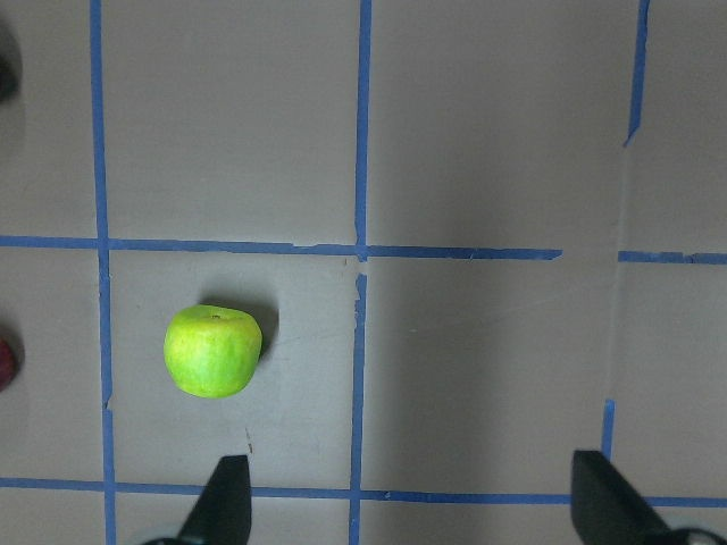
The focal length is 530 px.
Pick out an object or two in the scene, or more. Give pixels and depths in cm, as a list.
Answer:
- green apple (212,351): 42.3 cm

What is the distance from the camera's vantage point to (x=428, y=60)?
0.463 meters

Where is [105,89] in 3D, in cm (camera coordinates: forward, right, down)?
(46.8, -23.3, -16.5)

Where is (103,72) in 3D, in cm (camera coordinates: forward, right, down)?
(46.6, -23.3, -18.0)

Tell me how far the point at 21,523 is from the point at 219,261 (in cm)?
33.2

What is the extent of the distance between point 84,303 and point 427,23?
1.321 feet

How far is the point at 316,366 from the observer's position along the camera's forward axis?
49.7cm

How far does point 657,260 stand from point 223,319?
1.281 feet

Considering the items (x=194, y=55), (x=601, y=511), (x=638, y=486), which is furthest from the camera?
(x=638, y=486)

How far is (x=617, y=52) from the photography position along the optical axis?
1.514 feet

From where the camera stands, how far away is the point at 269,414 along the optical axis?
503 mm

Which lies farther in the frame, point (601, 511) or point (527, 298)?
point (527, 298)

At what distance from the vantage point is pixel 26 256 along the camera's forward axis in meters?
0.486

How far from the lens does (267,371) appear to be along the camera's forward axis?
498 millimetres

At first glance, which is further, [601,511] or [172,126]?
[172,126]

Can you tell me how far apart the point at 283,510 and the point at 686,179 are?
1.598ft

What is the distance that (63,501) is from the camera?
51.4cm

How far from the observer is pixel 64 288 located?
490 millimetres
